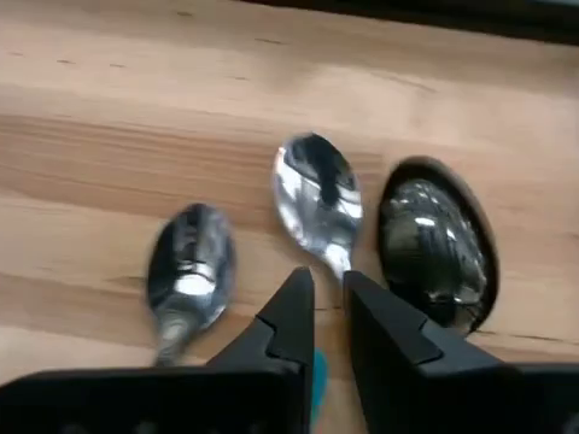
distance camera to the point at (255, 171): 14.3 centimetres
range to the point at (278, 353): 6.1 centimetres
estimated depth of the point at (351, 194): 12.7 centimetres
